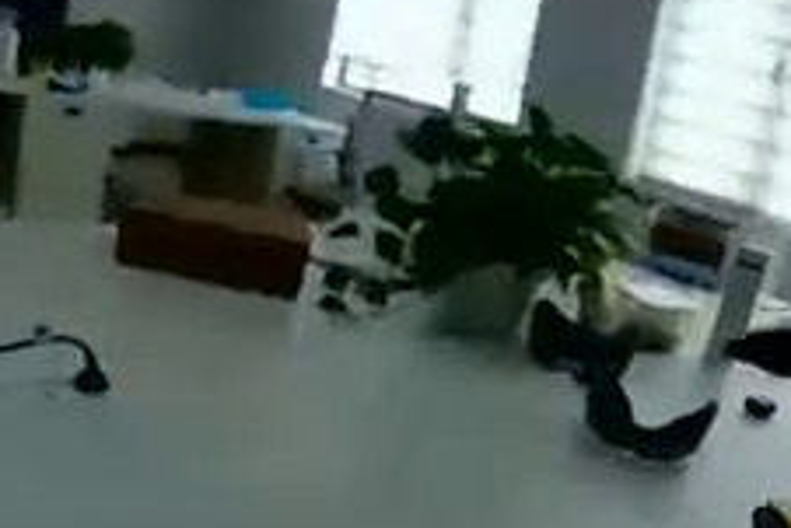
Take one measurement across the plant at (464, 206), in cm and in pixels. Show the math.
True size ~ 46.8 cm
Opposite edges: (344, 217), (630, 192)
Size in pixels = sqrt((630 - 344)**2 + (217 - 192)**2) = 287 px
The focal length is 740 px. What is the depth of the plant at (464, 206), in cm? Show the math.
Distance = focal length * true size / size in pixels = 740 * 46.8 / 287 = 120.7 cm
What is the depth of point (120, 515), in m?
0.524
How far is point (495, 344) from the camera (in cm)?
111.9
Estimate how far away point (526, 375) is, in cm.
101.5
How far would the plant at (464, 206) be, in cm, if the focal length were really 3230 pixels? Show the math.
Distance = focal length * true size / size in pixels = 3230 * 46.8 / 287 = 526.7 cm
